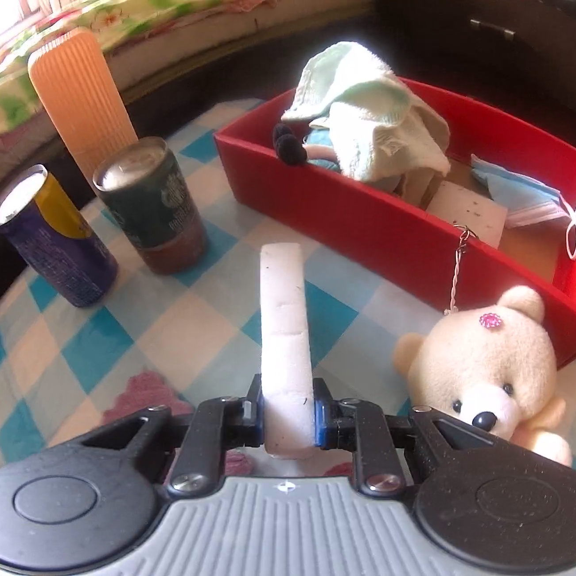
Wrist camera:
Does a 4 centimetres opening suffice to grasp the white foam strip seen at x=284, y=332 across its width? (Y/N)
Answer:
Y.
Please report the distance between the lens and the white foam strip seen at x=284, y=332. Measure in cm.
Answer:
Roughly 12.7 centimetres.
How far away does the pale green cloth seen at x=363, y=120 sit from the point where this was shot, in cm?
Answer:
Roughly 17.0 centimetres.
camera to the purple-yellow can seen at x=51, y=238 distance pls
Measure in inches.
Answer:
Roughly 6.8 inches.
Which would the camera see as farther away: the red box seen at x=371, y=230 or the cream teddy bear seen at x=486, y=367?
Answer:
The red box.
